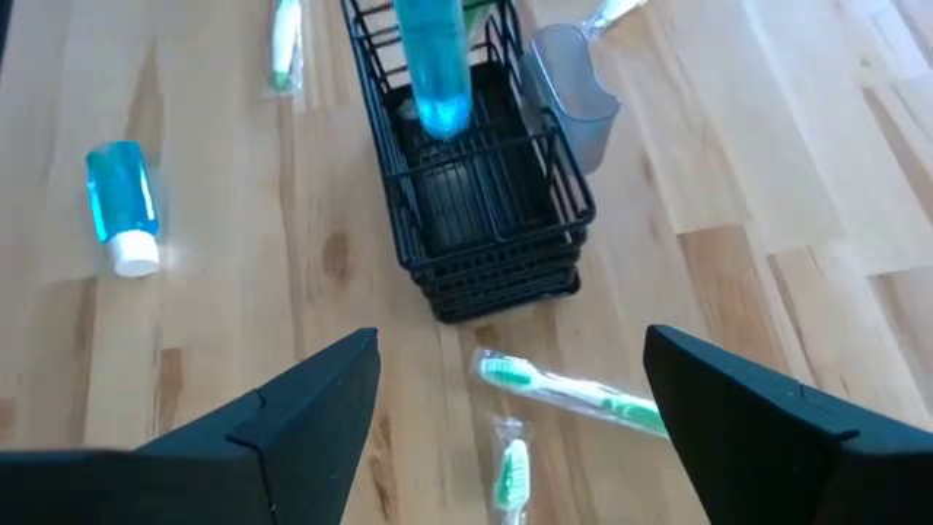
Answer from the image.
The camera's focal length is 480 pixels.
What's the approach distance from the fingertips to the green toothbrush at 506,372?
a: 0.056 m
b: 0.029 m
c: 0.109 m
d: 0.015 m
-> c
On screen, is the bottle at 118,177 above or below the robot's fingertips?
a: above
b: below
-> a
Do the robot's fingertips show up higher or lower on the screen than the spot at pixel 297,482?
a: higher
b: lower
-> a
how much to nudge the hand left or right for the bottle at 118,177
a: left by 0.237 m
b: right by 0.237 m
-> a
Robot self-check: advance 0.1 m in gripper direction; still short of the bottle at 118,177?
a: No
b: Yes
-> b
